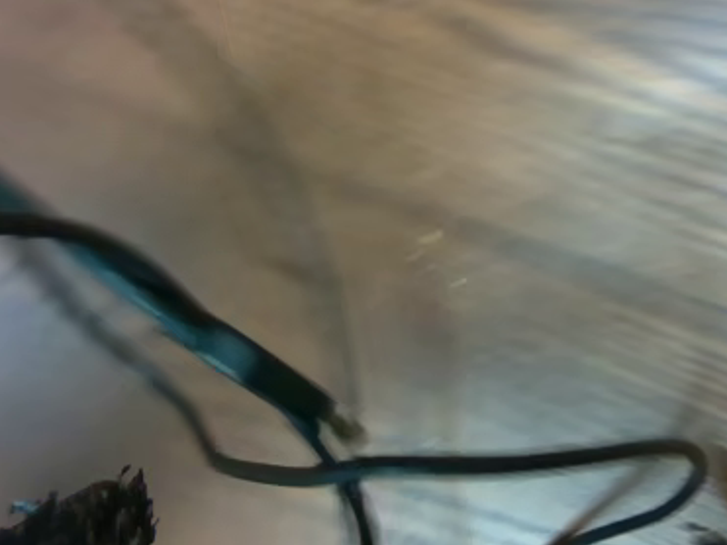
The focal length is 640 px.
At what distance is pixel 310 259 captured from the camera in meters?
0.263

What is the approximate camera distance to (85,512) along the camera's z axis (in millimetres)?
85

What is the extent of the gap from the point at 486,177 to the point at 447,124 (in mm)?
24

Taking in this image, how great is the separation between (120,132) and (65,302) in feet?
0.293

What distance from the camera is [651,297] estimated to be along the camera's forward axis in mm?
201

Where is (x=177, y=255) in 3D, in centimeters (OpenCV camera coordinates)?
(-8.0, -0.7, 29.4)

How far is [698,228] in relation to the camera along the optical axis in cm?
19.2

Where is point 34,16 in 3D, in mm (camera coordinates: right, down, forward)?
(-149, -117, 318)

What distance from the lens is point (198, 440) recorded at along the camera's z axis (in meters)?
0.301

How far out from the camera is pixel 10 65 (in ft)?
1.078

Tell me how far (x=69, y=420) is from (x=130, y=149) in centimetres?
14.0

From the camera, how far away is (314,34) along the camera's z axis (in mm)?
250

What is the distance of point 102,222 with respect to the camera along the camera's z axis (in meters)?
0.313

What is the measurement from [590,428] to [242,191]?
168 millimetres

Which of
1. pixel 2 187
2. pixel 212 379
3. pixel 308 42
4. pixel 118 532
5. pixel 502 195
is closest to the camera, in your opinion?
pixel 118 532

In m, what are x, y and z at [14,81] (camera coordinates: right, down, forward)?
(-0.162, -0.090, 0.329)

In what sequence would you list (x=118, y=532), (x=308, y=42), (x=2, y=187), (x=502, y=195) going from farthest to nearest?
(x=2, y=187), (x=308, y=42), (x=502, y=195), (x=118, y=532)

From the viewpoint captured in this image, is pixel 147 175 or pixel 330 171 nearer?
pixel 330 171

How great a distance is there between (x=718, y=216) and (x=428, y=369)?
0.117 metres

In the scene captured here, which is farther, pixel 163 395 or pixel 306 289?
pixel 163 395

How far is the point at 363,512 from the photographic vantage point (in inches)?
10.40

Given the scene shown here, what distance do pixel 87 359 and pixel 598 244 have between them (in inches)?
9.77

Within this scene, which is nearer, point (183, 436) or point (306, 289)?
point (306, 289)
